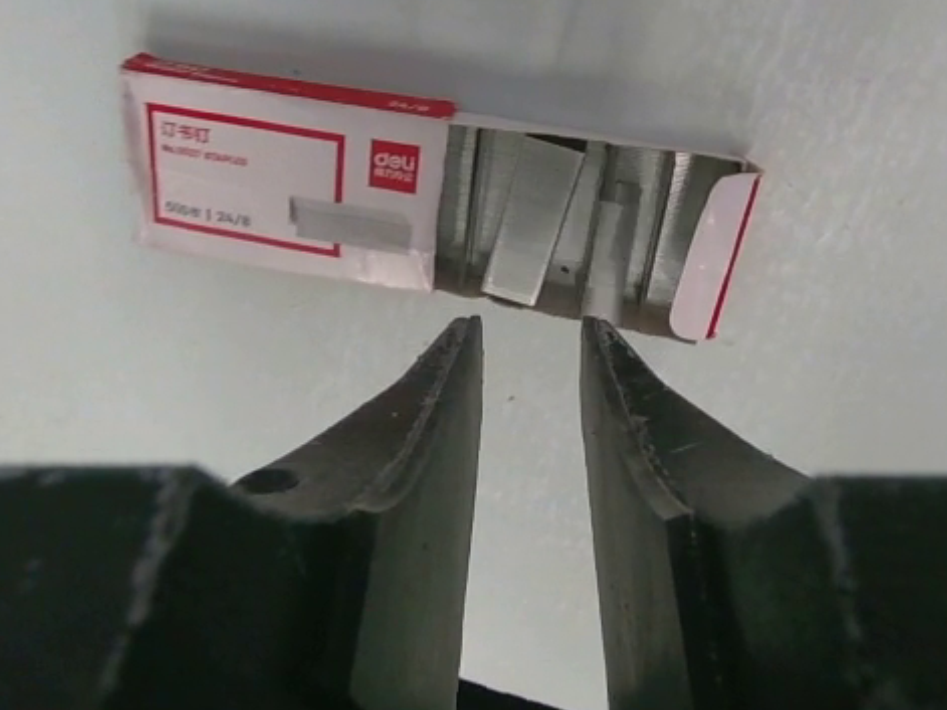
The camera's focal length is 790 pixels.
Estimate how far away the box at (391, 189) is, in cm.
16.1
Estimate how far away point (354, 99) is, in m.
0.155
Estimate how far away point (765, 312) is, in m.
0.170
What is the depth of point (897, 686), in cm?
2.9
